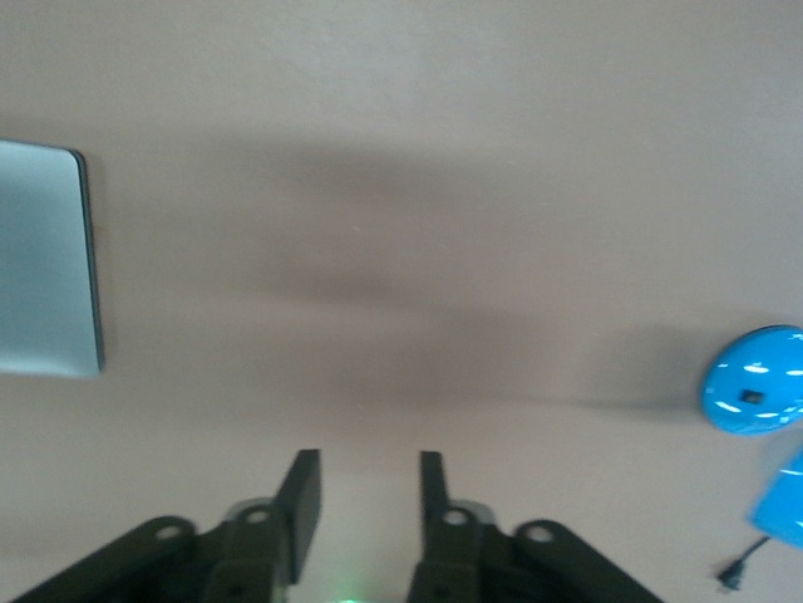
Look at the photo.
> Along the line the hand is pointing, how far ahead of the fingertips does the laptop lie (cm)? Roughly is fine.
approximately 26 centimetres
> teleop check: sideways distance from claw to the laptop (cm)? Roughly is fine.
left 30 centimetres
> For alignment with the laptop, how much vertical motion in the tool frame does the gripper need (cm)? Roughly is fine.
up 6 centimetres
